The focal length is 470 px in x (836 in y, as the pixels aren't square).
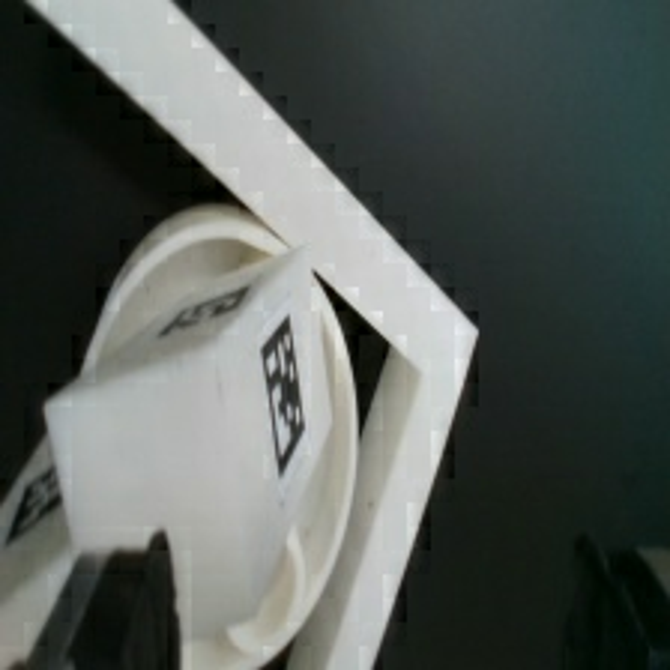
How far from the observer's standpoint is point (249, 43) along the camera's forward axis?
18.0 centimetres

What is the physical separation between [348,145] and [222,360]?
117 millimetres

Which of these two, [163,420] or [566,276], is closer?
[163,420]

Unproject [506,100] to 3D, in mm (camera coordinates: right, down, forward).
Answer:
(77, -60, 220)

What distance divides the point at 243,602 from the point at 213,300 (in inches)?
1.85

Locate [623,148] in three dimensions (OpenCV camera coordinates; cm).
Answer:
(14.8, -5.3, 24.7)

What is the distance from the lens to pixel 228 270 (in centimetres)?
17.9

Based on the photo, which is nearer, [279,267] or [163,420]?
[163,420]

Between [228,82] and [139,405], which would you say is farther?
[228,82]

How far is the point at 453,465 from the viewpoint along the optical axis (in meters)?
0.239

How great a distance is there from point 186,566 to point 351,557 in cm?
11.2

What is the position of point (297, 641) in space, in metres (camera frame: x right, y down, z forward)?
(-0.020, 0.082, 0.220)

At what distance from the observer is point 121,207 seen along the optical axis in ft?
0.569

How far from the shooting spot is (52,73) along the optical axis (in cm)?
16.1

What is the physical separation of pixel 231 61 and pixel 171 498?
113mm

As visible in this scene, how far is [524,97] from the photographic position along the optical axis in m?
0.223

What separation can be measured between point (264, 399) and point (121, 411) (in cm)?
3.0

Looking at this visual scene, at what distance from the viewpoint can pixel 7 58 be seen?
0.156m

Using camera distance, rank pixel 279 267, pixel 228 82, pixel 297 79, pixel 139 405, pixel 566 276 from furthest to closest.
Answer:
pixel 566 276
pixel 297 79
pixel 228 82
pixel 279 267
pixel 139 405

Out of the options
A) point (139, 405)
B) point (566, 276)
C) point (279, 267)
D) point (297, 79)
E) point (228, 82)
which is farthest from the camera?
point (566, 276)

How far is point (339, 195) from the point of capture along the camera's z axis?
0.169 meters

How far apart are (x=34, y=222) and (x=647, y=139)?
28.5cm

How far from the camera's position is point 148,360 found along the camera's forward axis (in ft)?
0.318
